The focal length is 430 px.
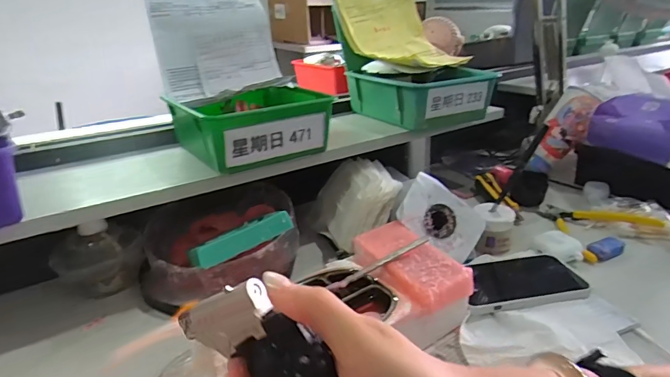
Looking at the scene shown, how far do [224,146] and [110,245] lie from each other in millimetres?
193

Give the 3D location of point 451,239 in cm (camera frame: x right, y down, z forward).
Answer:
(13.6, 6.0, 50.7)

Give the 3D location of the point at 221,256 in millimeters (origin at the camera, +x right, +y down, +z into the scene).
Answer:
(-118, 71, 451)

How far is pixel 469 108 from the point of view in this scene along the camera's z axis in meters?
0.623

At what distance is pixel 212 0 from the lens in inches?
22.62

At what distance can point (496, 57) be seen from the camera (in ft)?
3.456

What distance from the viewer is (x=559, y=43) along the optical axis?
80.7cm

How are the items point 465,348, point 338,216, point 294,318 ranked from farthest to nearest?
point 338,216, point 465,348, point 294,318

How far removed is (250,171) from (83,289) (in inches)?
9.17

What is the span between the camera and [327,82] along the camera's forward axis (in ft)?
2.541

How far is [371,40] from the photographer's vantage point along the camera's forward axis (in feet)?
2.327

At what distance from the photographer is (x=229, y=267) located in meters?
0.459

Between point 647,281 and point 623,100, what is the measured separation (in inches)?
13.09

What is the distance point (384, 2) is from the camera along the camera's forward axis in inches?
29.21

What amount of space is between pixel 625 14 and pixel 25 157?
1327 millimetres

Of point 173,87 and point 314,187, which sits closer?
point 173,87

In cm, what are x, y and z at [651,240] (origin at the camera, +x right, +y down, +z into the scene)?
(42.8, 7.0, 58.4)

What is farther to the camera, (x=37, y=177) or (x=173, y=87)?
(x=173, y=87)

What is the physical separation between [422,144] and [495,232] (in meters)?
0.210

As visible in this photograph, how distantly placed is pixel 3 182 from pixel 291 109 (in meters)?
0.259

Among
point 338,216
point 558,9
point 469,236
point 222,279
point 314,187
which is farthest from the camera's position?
point 558,9

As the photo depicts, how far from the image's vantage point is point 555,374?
9.27 inches

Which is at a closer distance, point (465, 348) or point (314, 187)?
point (465, 348)
